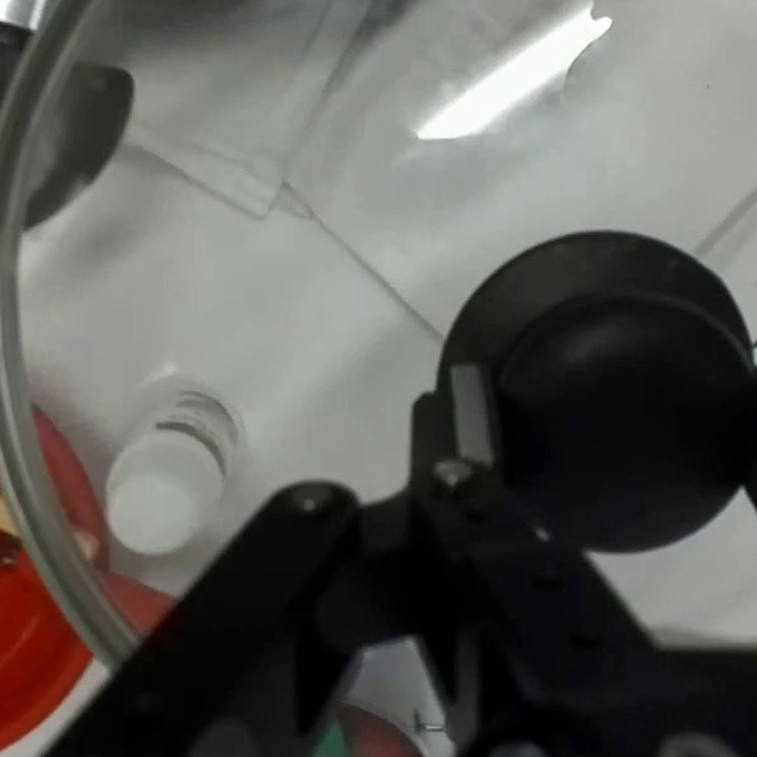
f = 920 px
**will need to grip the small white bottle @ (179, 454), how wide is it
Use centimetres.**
3.7 cm

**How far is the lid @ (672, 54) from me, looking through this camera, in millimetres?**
338 mm

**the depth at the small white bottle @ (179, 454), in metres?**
0.307 m

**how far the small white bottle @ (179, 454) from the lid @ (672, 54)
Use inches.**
8.9 in

